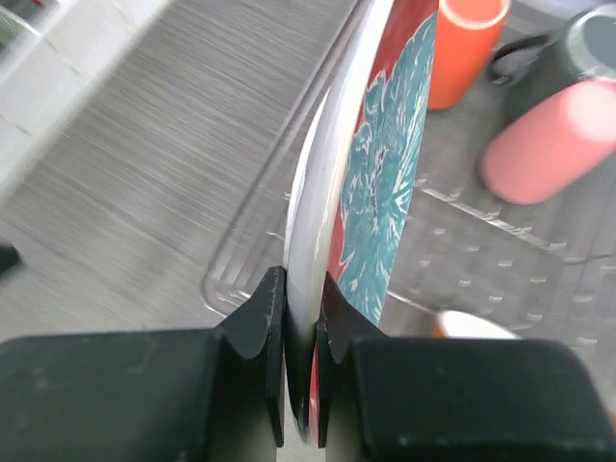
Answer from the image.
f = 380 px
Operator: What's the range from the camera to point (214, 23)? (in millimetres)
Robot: roughly 442 millimetres
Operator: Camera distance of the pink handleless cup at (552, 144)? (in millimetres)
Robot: roughly 292 millimetres
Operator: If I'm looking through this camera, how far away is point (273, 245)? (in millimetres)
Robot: roughly 386 millimetres
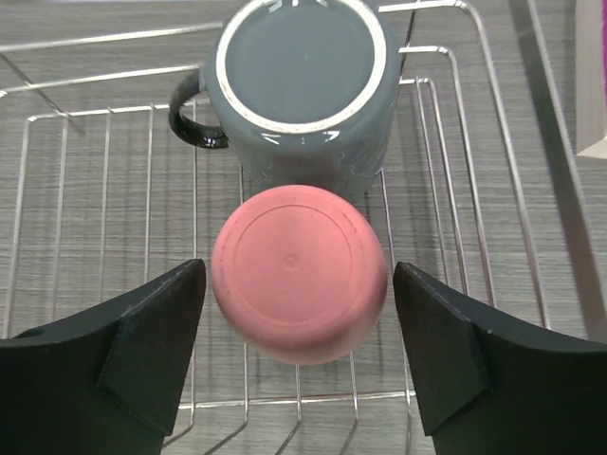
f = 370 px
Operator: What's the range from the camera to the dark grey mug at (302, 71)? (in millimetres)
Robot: roughly 151 millimetres
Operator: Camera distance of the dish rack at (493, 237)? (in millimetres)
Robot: roughly 245 millimetres
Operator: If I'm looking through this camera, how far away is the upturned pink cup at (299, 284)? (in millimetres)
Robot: roughly 111 millimetres
